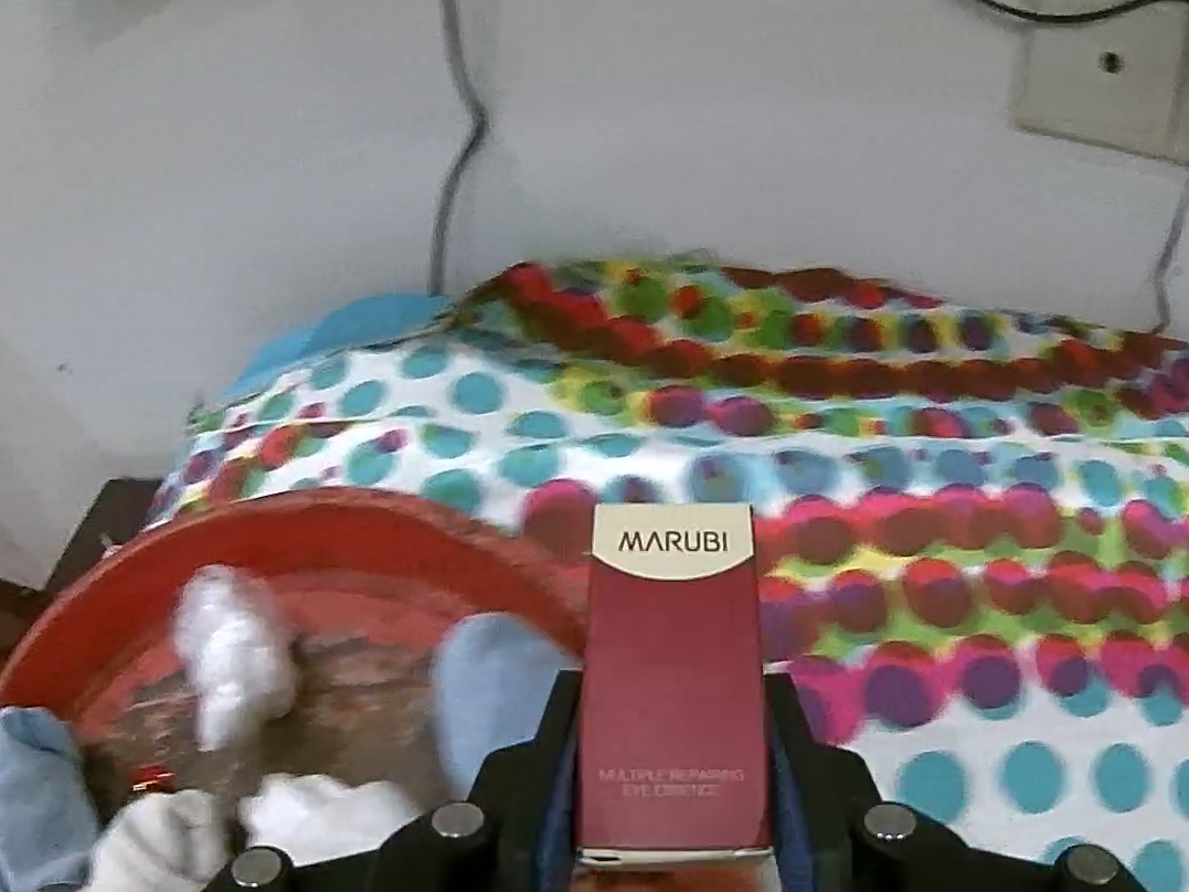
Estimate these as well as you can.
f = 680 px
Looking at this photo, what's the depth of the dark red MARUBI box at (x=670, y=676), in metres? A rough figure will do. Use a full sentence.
From where the picture was taken, the dark red MARUBI box at (x=670, y=676) is about 0.10m away.
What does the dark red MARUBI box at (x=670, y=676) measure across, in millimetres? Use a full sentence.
The width across the dark red MARUBI box at (x=670, y=676) works out to 27mm.
